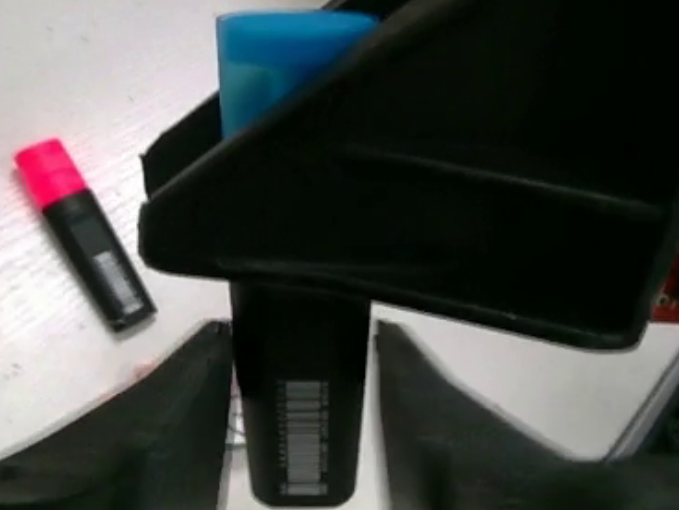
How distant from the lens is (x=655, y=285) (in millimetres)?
109

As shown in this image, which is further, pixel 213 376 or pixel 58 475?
pixel 213 376

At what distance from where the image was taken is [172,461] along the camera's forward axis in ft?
0.293

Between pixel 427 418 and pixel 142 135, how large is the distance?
0.348 meters

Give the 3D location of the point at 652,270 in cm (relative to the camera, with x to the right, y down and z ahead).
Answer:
(4.7, 0.2, 10.8)

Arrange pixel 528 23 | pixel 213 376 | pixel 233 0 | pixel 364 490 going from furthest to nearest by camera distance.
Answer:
pixel 233 0 > pixel 364 490 > pixel 213 376 > pixel 528 23

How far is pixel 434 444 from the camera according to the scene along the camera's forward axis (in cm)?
8.3

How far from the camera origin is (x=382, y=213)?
0.361 feet

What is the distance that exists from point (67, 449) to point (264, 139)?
5.0 centimetres

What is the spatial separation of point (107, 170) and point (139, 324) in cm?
8.7

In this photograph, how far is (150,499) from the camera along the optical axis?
8.0 centimetres

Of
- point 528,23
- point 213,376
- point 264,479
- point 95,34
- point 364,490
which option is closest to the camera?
point 528,23

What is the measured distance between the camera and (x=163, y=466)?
0.279ft

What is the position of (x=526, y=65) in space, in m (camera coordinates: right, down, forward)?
(0.026, -0.026, 0.099)

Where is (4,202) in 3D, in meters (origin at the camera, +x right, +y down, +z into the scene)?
(-0.169, -0.027, 0.362)

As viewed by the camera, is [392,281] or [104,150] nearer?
[392,281]

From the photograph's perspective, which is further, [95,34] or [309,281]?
[95,34]

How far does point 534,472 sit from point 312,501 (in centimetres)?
9.2

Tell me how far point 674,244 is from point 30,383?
0.308 m

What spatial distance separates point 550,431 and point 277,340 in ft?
1.160

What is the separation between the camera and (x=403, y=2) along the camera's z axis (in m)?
0.125

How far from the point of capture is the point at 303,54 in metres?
0.114

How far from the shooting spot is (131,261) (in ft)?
1.243
